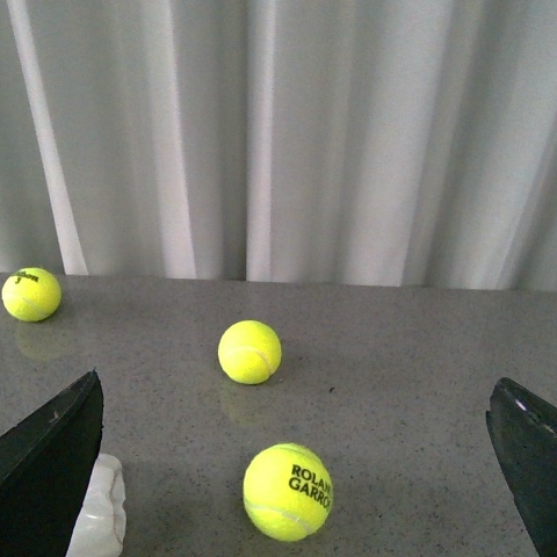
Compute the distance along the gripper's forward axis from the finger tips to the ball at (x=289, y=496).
13.3 cm
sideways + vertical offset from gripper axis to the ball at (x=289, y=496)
Right 2.0 cm, down 22.6 cm
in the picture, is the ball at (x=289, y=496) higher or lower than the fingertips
Lower
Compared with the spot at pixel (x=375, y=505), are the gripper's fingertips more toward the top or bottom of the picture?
Top
